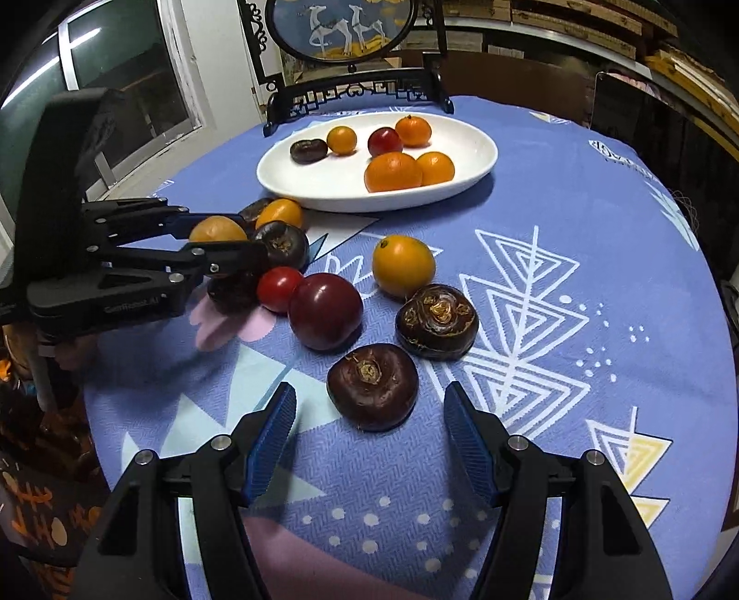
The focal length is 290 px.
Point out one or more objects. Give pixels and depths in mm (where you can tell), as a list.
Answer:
- blue patterned tablecloth (578, 231): 191 mm
- window (116, 69)
- dark brown chestnut-like fruit (373, 393): 117 mm

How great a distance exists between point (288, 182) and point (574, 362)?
29.9 centimetres

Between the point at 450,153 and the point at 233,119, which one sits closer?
the point at 450,153

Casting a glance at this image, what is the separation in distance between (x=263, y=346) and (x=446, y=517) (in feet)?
0.438

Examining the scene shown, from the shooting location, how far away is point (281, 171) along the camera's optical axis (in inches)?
11.06

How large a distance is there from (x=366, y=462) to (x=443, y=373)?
0.058 meters

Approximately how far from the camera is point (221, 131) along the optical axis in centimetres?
107.8

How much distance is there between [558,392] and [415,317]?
8.6 centimetres

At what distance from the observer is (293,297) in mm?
144

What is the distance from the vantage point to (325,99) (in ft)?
1.571

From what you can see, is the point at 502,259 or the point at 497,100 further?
the point at 497,100

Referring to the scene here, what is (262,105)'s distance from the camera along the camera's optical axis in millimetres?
1170

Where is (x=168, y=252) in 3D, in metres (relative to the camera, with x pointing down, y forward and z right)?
(-0.030, 0.111, -0.099)

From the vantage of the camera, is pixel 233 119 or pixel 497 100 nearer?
pixel 497 100

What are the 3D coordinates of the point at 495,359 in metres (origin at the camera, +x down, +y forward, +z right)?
(0.024, 0.138, 0.065)

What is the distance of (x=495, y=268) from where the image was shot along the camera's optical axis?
177 millimetres

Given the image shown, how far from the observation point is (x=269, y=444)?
0.084m

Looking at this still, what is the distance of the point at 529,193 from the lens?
23.1cm
